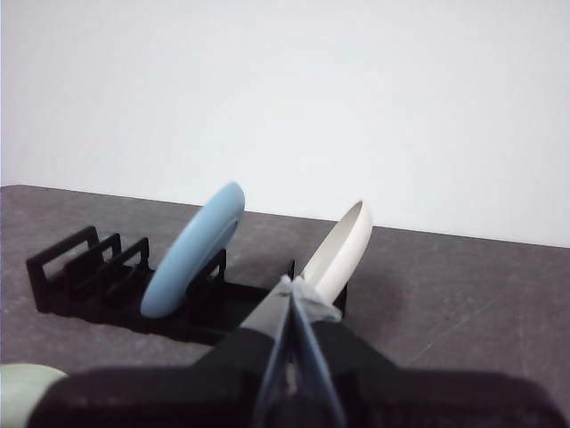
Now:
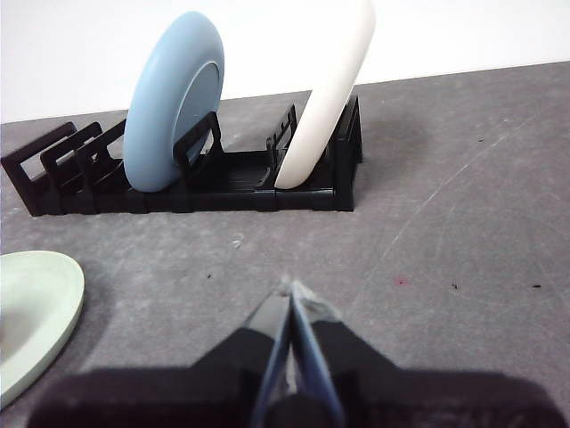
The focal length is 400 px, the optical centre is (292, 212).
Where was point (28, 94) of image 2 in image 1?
[49, 166]
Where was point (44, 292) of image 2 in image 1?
hidden
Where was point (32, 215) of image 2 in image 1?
[39, 310]
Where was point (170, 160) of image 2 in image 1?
[181, 295]
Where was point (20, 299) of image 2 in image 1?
[21, 410]
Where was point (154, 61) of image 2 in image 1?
[191, 230]
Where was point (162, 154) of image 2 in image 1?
[176, 295]
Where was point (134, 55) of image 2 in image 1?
[158, 157]
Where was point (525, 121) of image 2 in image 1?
[486, 305]
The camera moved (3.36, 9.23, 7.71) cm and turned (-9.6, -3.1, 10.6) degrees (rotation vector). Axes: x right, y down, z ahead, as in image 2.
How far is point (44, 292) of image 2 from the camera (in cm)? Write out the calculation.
In image 1: hidden, so can't triangulate
Estimated depth ≈ 36.4 cm
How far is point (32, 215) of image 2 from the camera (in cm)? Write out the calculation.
In image 1: (39, 310)
Lens distortion: small
Corrected for the turn = (39, 310) rotated by (9.6, 3.1, -10.6) degrees = (91, 279)
Disparity in y = 279 - 215 = 64 px
Pixels from centre = 279 - 212 = 67 px
Depth = (focal length * move down - pixels from centre * move ahead) / disparity = (400 * 9.23 - 67 * 7.71) / 64 = (3692 - 516.57) / 64 = 3175.43 / 64 = 49.6 cm
